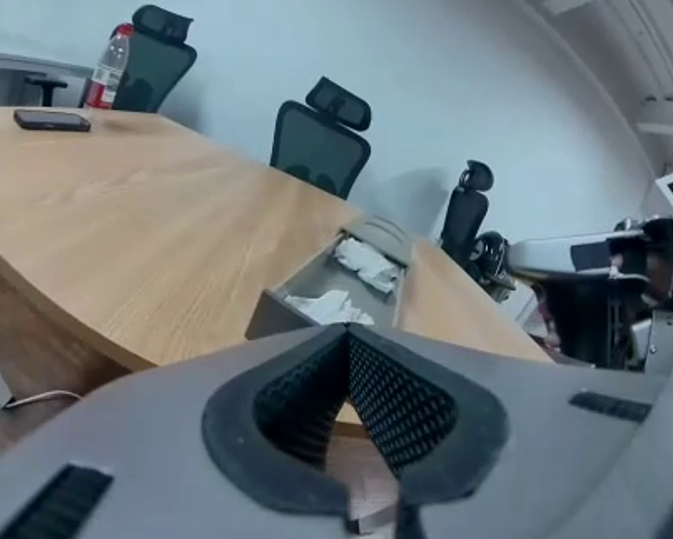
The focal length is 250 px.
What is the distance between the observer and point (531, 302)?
7.605 feet

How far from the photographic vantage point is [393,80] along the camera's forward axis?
1282 mm

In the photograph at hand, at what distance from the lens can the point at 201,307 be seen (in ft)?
0.687

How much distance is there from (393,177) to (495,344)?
1417 mm

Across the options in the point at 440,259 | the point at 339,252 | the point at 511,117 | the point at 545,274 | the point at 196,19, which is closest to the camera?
the point at 545,274

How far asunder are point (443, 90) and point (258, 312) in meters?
1.823

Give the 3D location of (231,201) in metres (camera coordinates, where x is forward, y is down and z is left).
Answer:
(0.421, -0.116, 0.190)

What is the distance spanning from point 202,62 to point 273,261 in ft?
5.517

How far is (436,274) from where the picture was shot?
0.617 meters

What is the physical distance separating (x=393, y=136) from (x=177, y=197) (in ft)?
4.918

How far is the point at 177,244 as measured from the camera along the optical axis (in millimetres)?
257

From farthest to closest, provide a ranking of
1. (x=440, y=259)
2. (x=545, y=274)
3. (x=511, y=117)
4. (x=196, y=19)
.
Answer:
(x=511, y=117), (x=196, y=19), (x=440, y=259), (x=545, y=274)

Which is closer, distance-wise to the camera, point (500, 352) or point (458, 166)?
point (500, 352)

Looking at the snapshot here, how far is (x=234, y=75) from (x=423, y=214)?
1.608 metres

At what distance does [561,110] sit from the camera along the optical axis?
1382 mm

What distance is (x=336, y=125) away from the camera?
1.054 meters

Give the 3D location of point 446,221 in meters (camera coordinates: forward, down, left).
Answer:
(1.622, -0.309, -0.757)

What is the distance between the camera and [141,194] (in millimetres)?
288

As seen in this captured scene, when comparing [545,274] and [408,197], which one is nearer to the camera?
[545,274]

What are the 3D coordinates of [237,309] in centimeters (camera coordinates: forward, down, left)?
(23.3, 4.0, 9.1)

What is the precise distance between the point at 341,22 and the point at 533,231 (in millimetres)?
2280

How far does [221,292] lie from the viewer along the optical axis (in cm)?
23.7

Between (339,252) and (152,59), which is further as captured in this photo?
(152,59)
